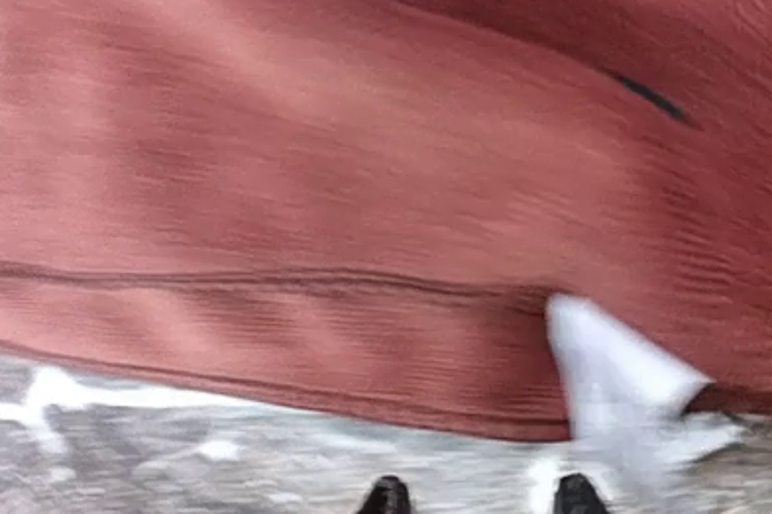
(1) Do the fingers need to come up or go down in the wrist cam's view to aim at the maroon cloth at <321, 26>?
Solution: In this camera frame, the fingers aim at the maroon cloth once they move up.
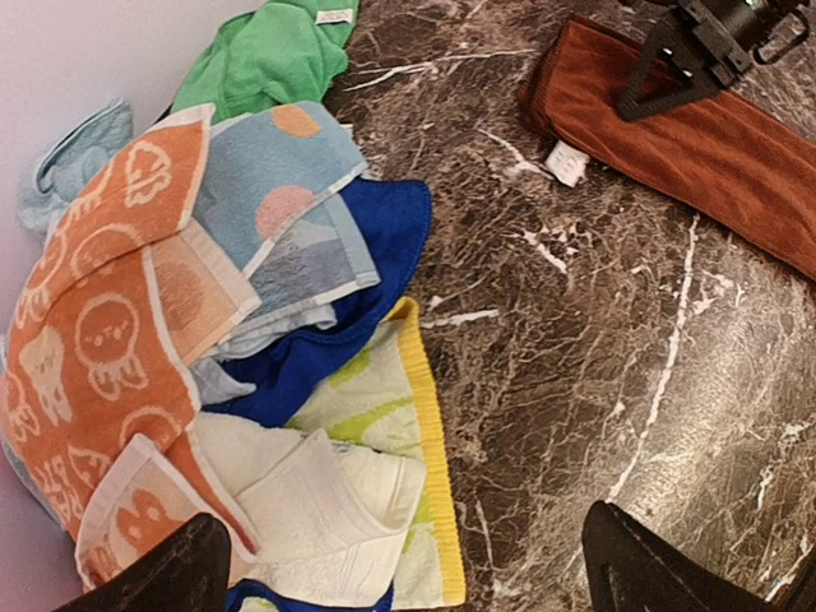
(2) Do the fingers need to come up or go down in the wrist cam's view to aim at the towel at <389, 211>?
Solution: In this camera frame, the fingers aim at the towel at <389, 211> once they move up.
